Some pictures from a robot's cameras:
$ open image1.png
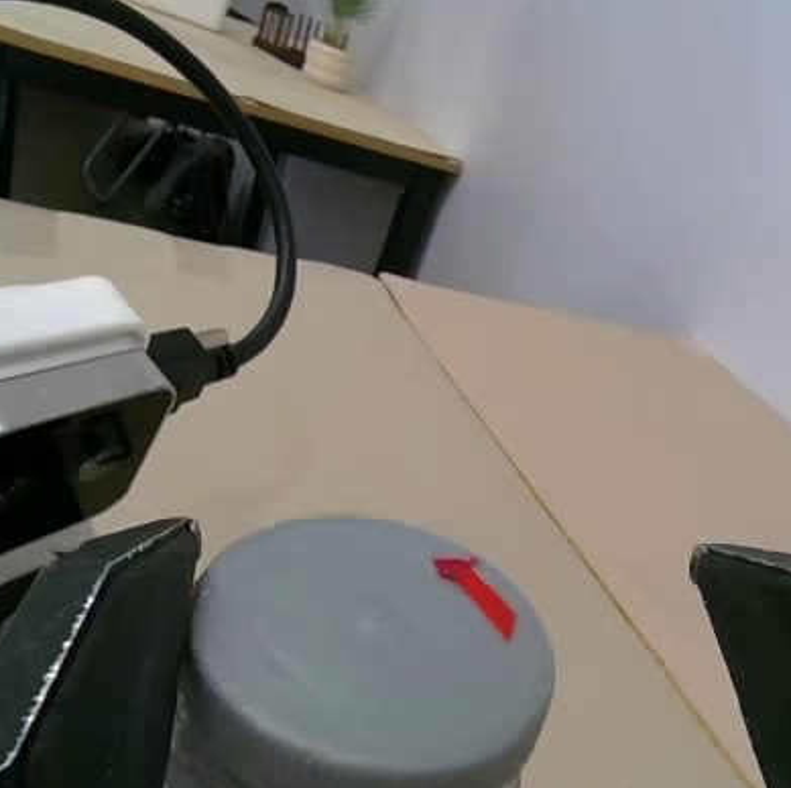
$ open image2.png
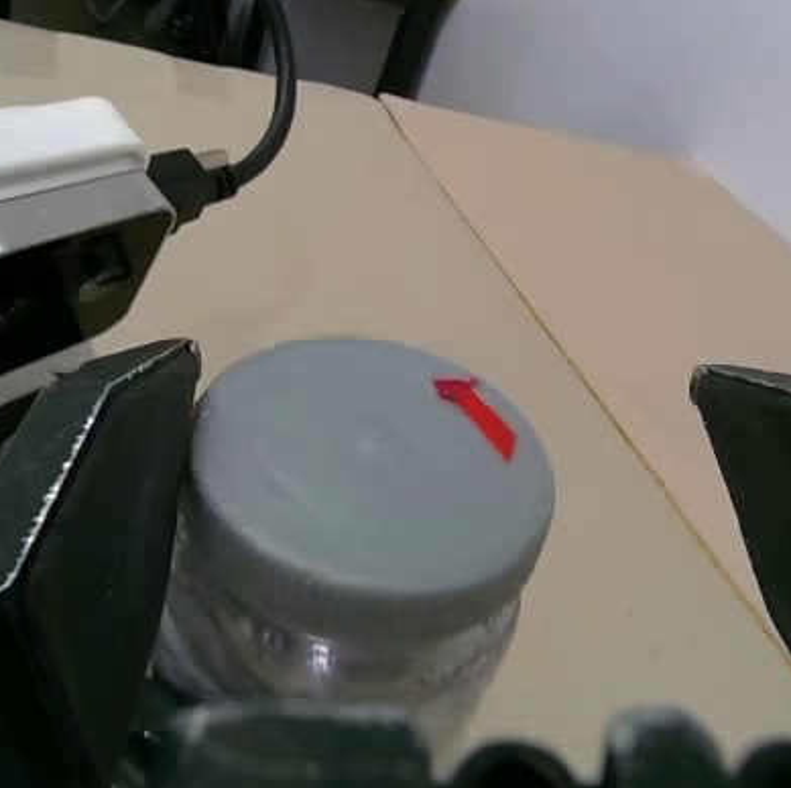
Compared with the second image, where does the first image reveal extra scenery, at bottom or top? top
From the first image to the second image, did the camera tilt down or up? down
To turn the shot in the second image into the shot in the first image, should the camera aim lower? no
